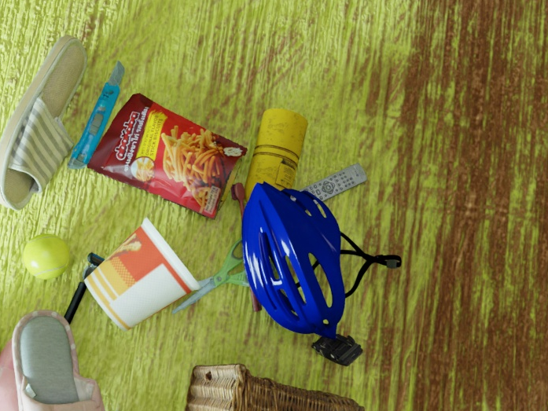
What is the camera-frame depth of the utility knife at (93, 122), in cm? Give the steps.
Edge pixels: (123, 67), (73, 169)
Real size across the view ~ 17.2 cm
Size in pixels = sqrt((123 - 73)**2 + (169 - 67)**2) = 114 px
Focal length ~ 720 px
Depth = focal length * real size / size in pixels = 720 * 17.2 / 114 = 108.6 cm
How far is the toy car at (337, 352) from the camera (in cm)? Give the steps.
Edge pixels: (312, 348), (362, 348)
Real size across the view ~ 7.1 cm
Size in pixels = 362 - 312 = 50 px
Depth = focal length * real size / size in pixels = 720 * 7.1 / 50 = 102.2 cm
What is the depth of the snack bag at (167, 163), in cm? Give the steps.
Edge pixels: (103, 134), (225, 194)
Real size across the view ~ 20.4 cm
Size in pixels = sqrt((225 - 103)**2 + (194 - 134)**2) = 136 px
Depth = focal length * real size / size in pixels = 720 * 20.4 / 136 = 108.0 cm
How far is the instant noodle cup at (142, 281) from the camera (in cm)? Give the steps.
Edge pixels: (101, 308), (173, 251)
Real size across the view ~ 12.9 cm
Size in pixels = sqrt((173 - 101)**2 + (308 - 251)**2) = 92 px
Depth = focal length * real size / size in pixels = 720 * 12.9 / 92 = 101.0 cm
